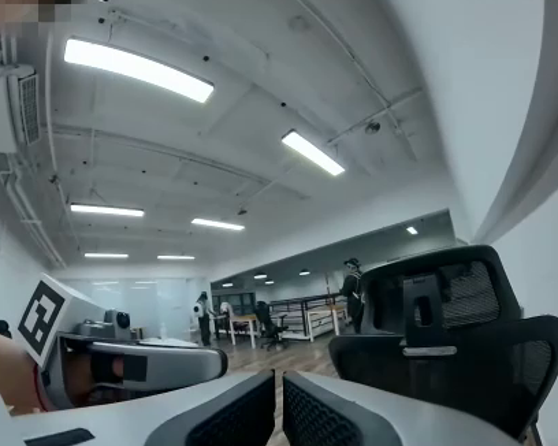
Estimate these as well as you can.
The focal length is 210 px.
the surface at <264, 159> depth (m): 3.65
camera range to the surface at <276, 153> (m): 3.55
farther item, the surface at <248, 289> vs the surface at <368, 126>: surface at <248, 289>
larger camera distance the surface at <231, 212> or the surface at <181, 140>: surface at <231, 212>
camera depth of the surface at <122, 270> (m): 4.84
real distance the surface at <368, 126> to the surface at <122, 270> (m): 6.60
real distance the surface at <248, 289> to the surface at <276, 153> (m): 3.51
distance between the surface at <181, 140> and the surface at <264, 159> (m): 1.41
